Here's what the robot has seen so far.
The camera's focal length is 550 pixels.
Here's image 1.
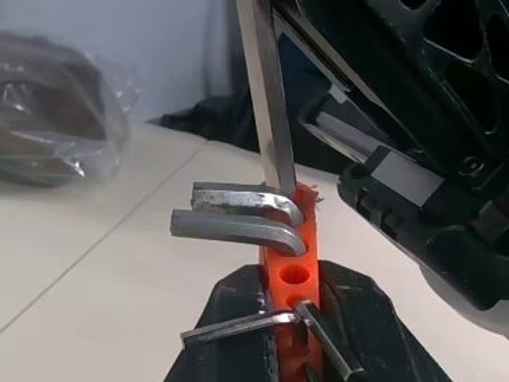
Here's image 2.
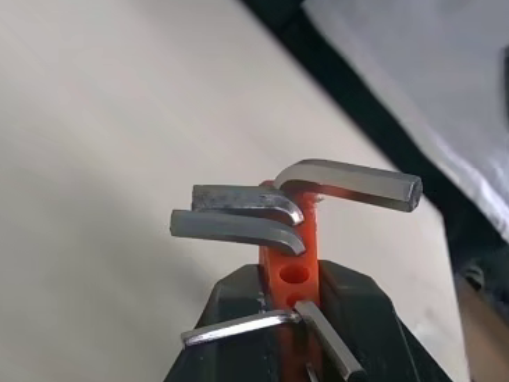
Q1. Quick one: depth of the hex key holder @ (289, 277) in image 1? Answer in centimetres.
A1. Close to 8 cm.

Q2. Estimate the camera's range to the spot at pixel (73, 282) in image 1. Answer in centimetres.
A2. About 38 cm from the camera.

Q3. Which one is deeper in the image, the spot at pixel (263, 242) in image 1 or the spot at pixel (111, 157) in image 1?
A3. The spot at pixel (111, 157) in image 1 lies farther out.

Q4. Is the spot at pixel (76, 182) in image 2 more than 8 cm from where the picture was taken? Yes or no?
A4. yes

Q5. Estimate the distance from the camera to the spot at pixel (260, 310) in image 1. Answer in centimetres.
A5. Around 7 cm.

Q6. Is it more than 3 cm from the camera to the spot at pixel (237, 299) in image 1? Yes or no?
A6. yes

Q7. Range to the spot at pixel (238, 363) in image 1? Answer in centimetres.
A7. That's 6 cm.

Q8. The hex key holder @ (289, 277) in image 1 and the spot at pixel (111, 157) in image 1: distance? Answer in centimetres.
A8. Roughly 43 cm in a straight line.

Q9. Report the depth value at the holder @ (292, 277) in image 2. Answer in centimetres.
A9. I'd estimate 9 cm.

